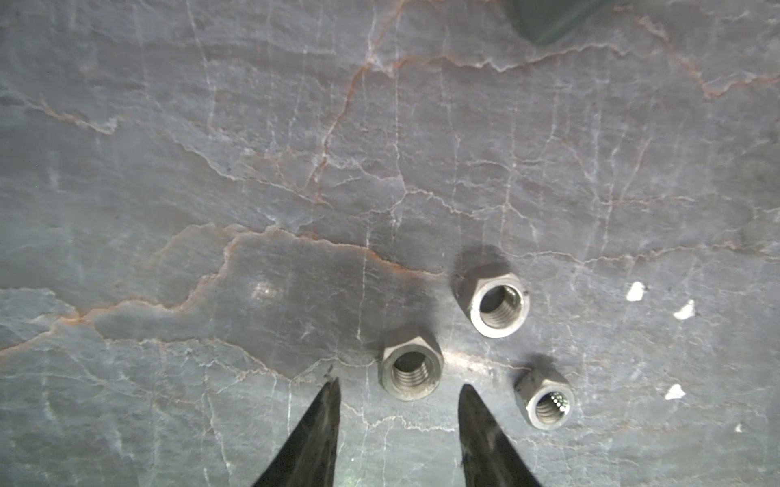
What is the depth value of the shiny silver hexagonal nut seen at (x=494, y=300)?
~114 mm

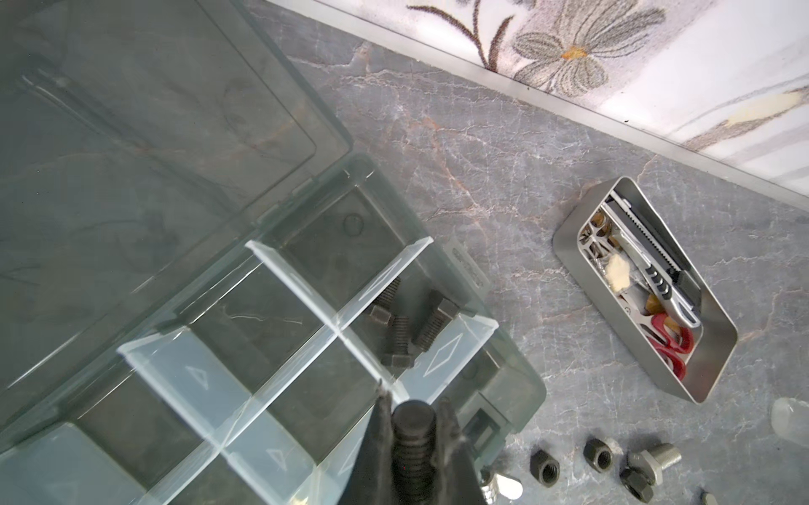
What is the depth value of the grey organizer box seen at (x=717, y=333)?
~284 mm

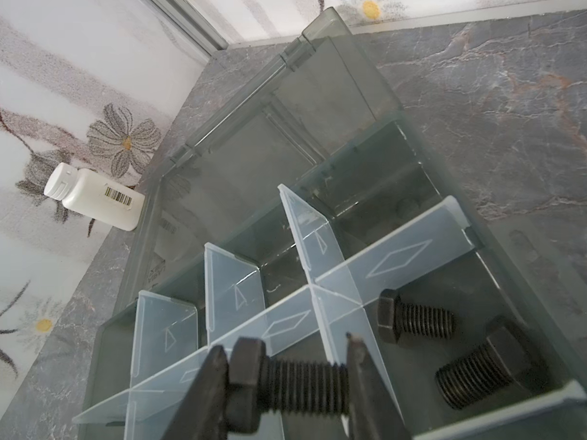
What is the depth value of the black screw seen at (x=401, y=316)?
~161 mm

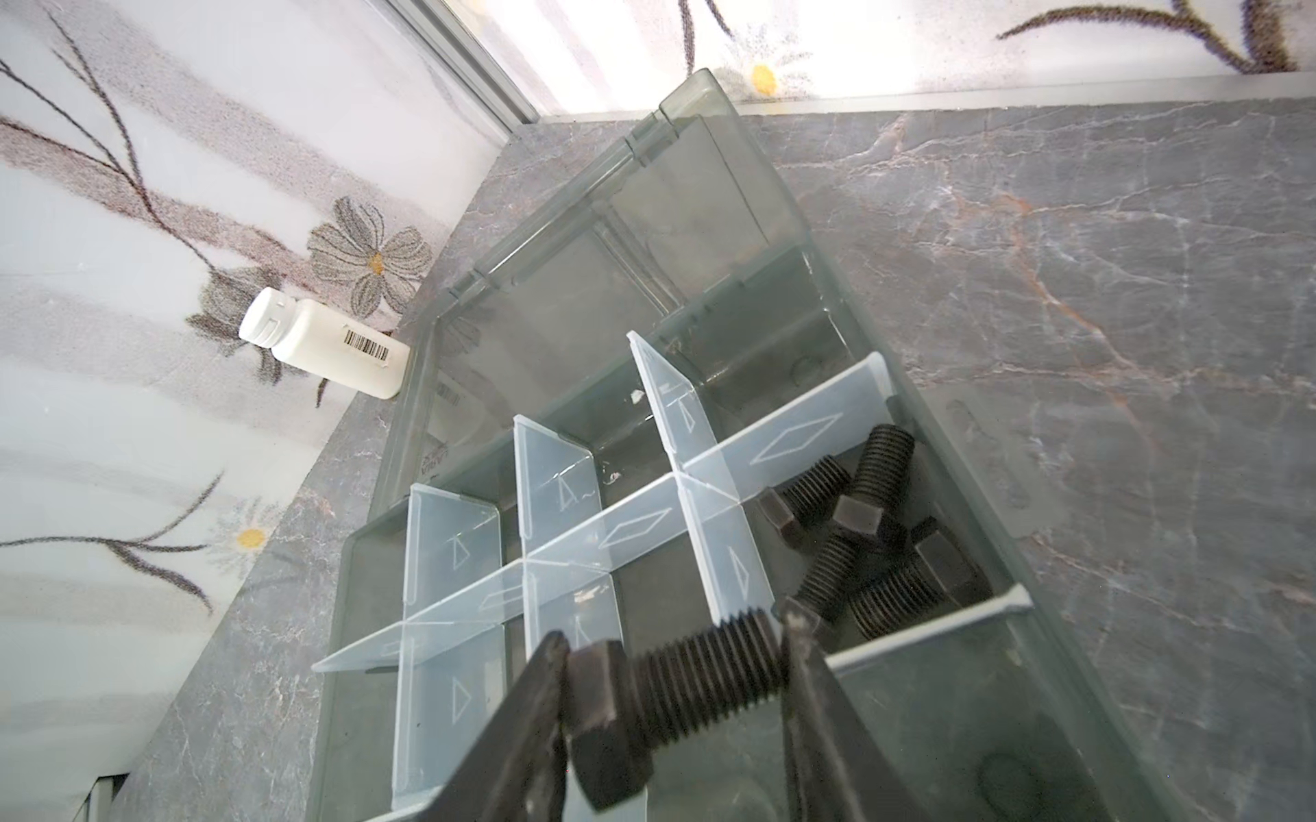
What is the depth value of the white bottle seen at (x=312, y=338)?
~347 mm

